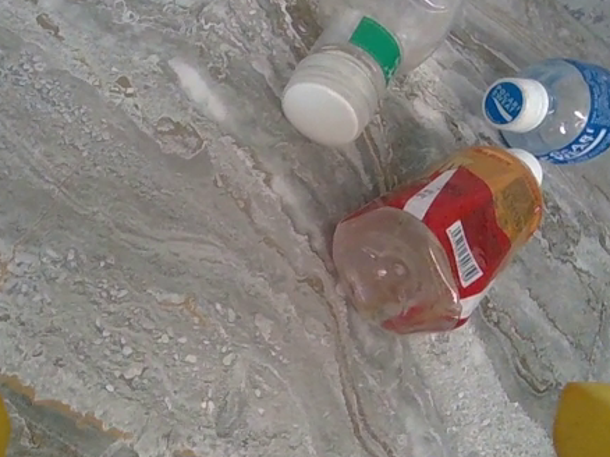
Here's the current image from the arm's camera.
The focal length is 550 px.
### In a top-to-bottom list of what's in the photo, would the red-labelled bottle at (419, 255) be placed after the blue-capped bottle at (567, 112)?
Yes.

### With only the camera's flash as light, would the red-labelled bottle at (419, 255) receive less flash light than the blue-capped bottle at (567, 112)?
No.

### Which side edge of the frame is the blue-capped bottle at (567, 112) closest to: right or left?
Right.

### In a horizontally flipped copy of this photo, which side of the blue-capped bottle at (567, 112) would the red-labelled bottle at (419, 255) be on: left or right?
Right.

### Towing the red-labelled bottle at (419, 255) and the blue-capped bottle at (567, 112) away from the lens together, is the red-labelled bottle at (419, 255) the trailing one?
Yes.

